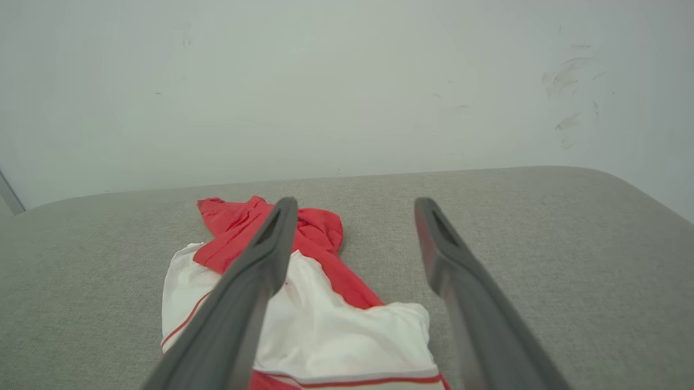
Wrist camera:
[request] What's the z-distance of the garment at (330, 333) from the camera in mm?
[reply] about 183 mm
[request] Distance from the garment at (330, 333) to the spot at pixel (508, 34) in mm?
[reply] about 606 mm
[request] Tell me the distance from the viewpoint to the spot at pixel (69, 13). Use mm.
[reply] about 605 mm
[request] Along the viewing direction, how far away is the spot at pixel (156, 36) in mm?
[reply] about 609 mm
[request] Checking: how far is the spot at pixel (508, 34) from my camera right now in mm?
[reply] about 534 mm
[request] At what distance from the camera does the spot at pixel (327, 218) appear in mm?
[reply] about 329 mm
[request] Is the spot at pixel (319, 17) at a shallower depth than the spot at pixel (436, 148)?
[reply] yes
